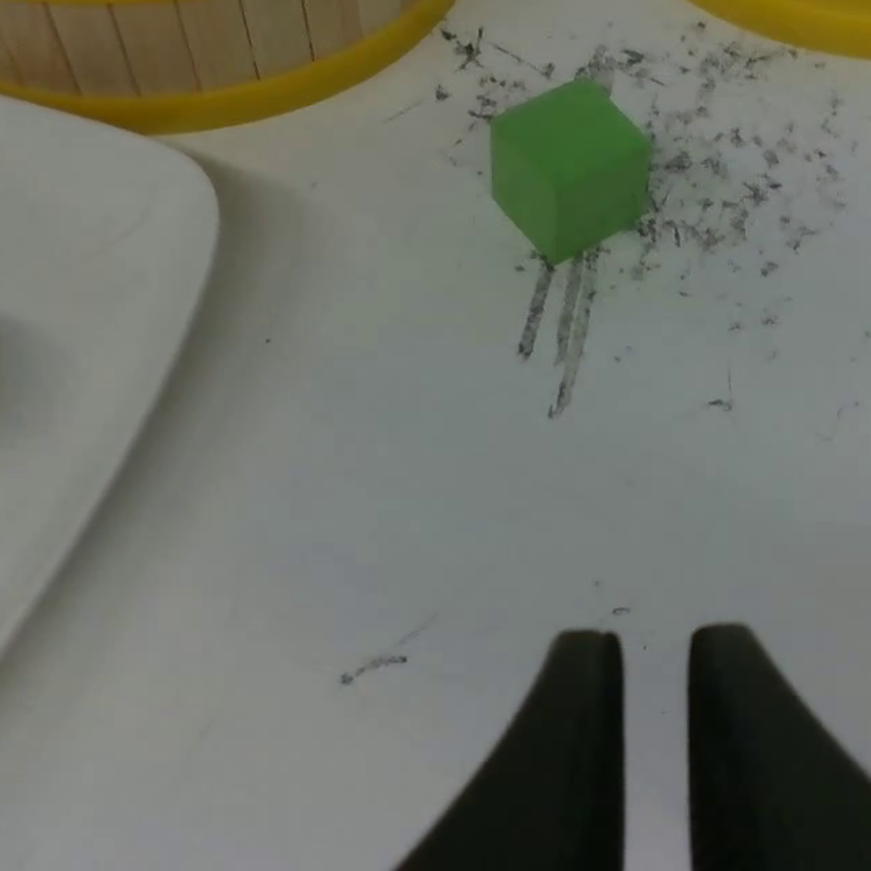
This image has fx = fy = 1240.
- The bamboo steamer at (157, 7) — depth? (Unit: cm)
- approx. 35.3 cm
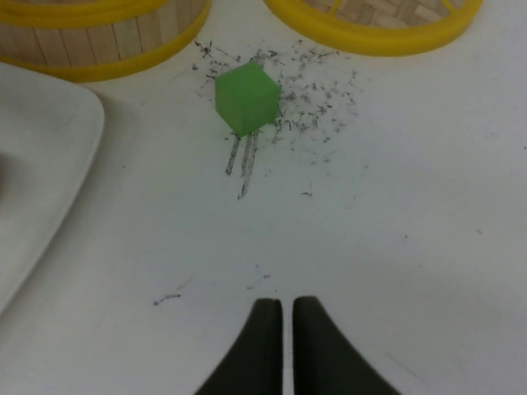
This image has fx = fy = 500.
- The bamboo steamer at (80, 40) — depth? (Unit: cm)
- approx. 35.6 cm
